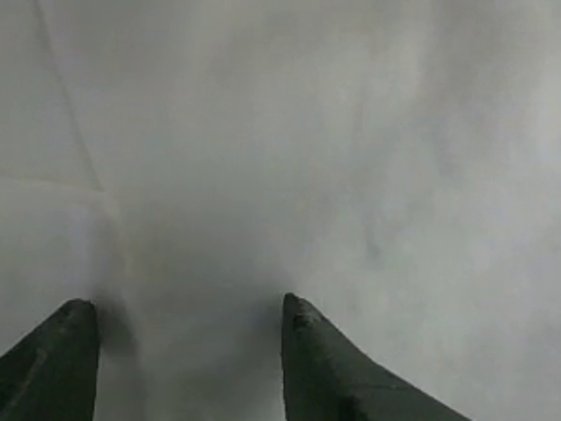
sensor-to-pixel (331, 108) distance = 149 mm
depth at pixel (497, 306) = 159 mm
pixel (497, 306) ↔ pixel (384, 57) distance = 56 mm
